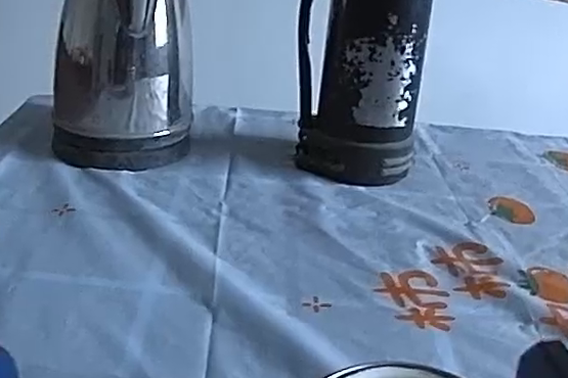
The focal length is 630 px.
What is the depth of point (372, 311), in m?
0.448
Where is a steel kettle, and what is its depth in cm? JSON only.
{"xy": [125, 24], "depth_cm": 60.0}
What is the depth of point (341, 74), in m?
0.629
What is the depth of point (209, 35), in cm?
190.0
